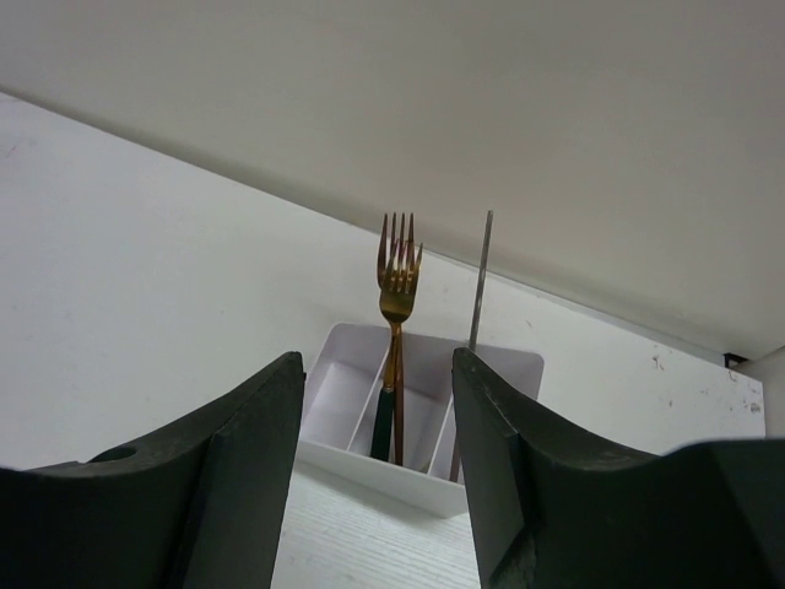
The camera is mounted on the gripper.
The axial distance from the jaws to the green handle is 74 millimeters.
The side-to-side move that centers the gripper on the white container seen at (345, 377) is 37 millimeters to the left.
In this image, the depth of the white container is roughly 420 millimeters.
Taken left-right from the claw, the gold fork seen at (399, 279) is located 9 millimeters to the right.
